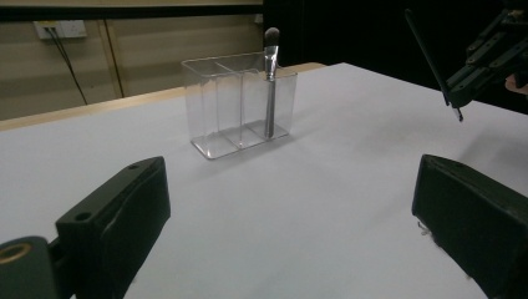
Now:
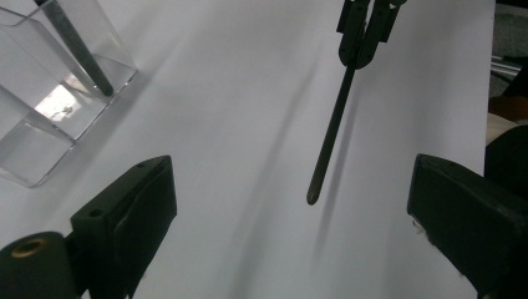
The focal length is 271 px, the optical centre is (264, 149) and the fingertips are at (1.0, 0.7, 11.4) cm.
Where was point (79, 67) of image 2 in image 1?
[263, 120]
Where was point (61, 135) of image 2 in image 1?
[233, 145]
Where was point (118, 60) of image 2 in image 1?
[282, 126]
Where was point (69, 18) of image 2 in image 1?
[275, 92]
